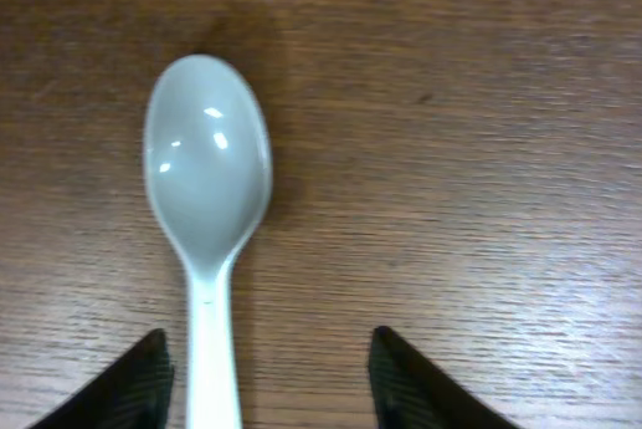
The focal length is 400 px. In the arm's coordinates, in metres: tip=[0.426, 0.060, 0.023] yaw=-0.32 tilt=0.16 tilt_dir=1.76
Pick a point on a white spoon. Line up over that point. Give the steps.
White spoon: at (207, 168)
Where the gripper would land: (279, 284)
Gap right in the picture ≈ -0.017 m
Gap up in the picture ≈ 0.040 m
Picture right, in the arm's axes = (cos(yaw), sin(yaw)) = (cos(-0.32), sin(-0.32)) = (0.949, -0.315)
Picture up, in the arm's axes = (-sin(yaw), cos(yaw)) = (0.315, 0.949)
Move = gap right × picture right + gap up × picture up = -0.017 × (0.949, -0.315) + 0.040 × (0.315, 0.949) = (-0.004, 0.043) m
Target = tip + move = (0.426, 0.060) + (-0.004, 0.043) = (0.422, 0.103) m
Length of the move = √((-0.004)² + 0.043²) = 0.043 m
Already lined up (within 0.02 m)? 0.043 ≥ 0.02, so no
